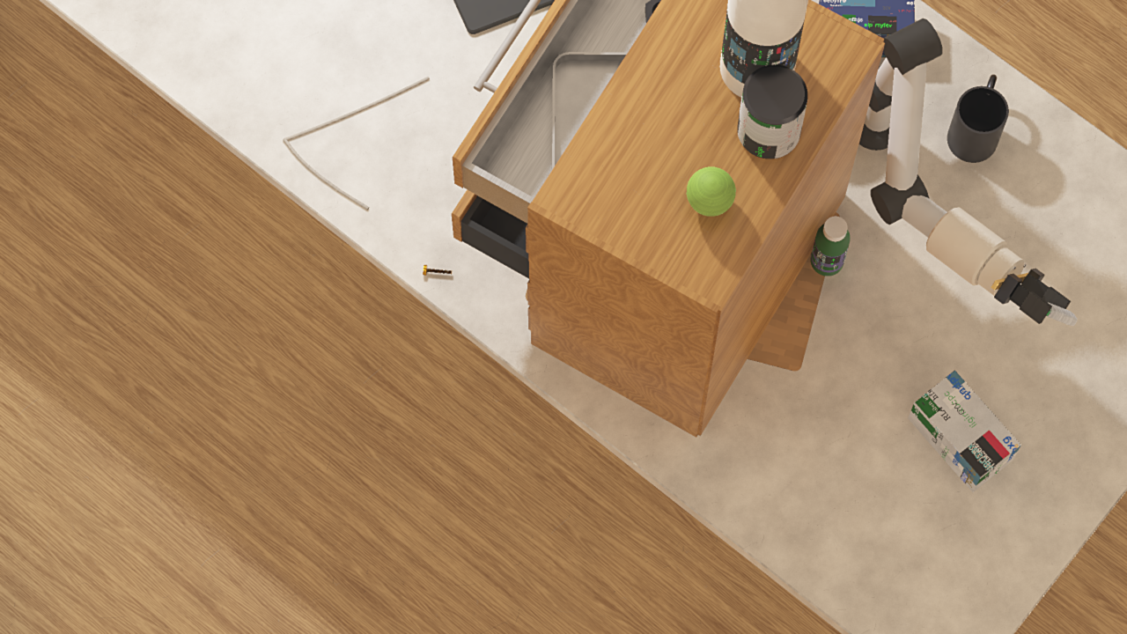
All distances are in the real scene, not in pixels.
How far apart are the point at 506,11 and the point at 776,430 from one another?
692 mm

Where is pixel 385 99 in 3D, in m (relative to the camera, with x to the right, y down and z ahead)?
(-0.242, -0.294, 3.891)

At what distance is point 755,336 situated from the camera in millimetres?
3734

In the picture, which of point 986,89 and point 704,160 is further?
point 986,89

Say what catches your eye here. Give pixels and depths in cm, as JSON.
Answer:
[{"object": "bottle", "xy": [830, 246], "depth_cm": 372.1}, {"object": "can", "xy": [772, 111], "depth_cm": 323.5}]

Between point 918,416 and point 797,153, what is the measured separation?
0.518 m

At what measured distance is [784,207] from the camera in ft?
10.887

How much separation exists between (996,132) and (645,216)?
0.678 m

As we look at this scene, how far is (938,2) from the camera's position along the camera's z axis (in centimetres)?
467.4

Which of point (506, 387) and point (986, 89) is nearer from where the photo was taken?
point (986, 89)

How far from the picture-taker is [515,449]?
14.508 ft

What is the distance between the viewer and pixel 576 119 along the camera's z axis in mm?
3450

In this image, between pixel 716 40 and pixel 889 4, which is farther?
pixel 889 4

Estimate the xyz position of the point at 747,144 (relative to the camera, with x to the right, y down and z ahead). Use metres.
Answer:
(0.213, -0.199, 3.318)

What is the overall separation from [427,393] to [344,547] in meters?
0.275

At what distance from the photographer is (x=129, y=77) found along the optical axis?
4.626 m

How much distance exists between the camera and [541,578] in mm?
4355

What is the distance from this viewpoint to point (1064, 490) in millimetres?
3717
